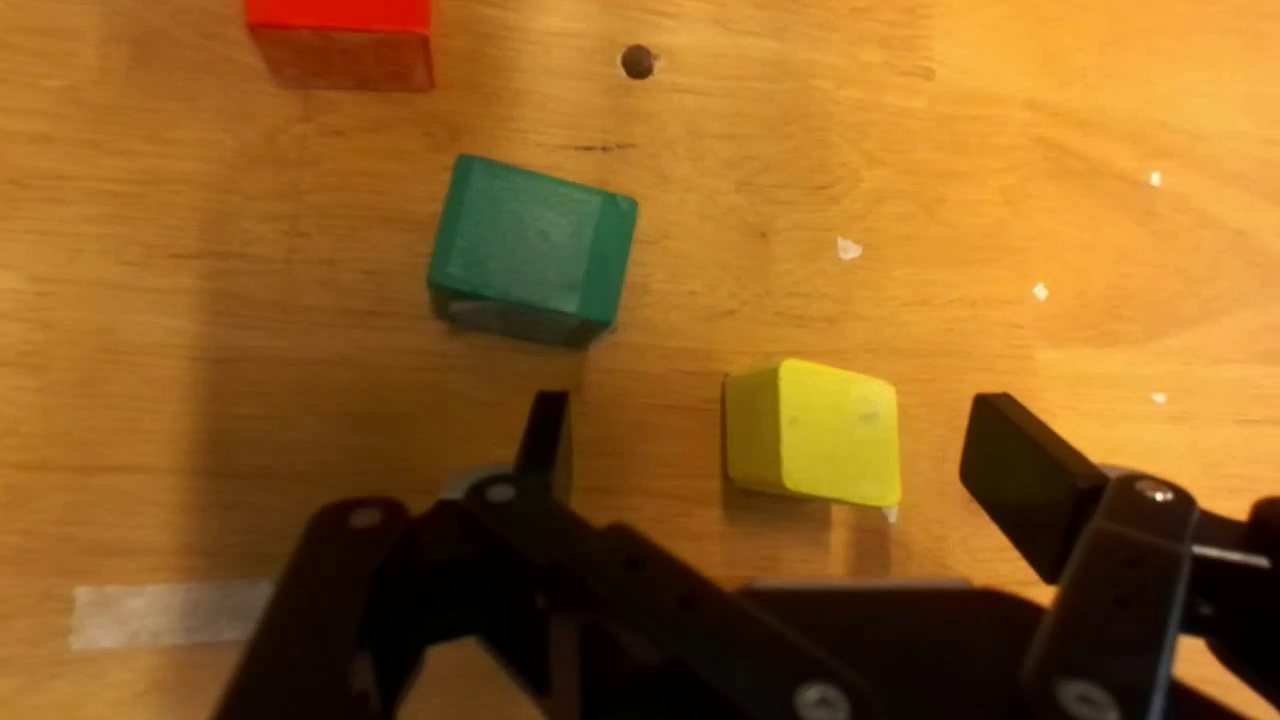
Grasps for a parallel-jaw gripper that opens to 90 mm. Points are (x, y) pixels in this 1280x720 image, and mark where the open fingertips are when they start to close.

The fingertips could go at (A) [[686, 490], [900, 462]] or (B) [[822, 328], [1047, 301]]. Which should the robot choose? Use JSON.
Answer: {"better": "A", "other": "misses"}

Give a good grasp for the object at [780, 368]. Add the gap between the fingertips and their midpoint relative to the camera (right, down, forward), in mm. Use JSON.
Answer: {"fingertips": [[665, 447], [911, 437]], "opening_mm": 68, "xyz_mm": [38, 21, 188]}

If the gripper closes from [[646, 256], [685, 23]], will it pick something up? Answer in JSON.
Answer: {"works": false, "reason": "finger_hits_object"}

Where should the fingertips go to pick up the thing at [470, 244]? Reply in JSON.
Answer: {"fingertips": [[429, 157], [618, 383]]}

